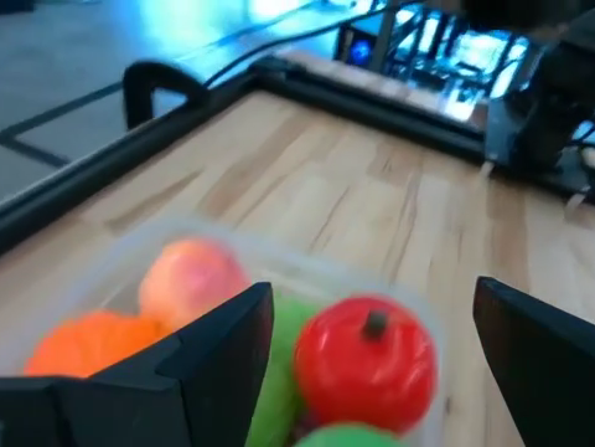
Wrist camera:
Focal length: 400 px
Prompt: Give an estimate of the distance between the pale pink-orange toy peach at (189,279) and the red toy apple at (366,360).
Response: 8.8cm.

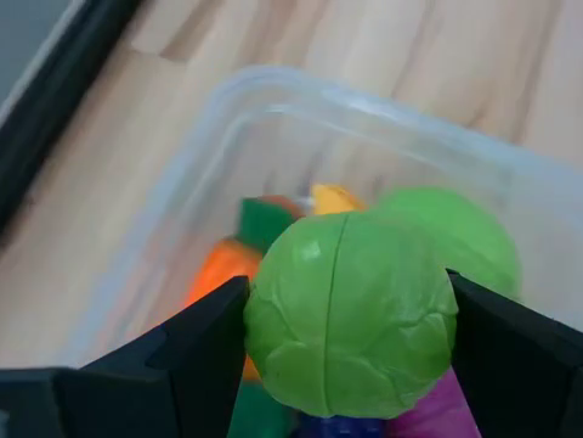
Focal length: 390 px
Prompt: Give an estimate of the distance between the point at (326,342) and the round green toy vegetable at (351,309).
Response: 0.8cm.

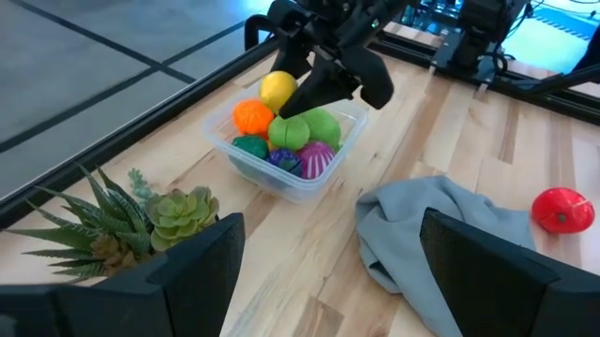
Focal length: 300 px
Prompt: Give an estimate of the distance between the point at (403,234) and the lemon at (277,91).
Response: 19.9cm.

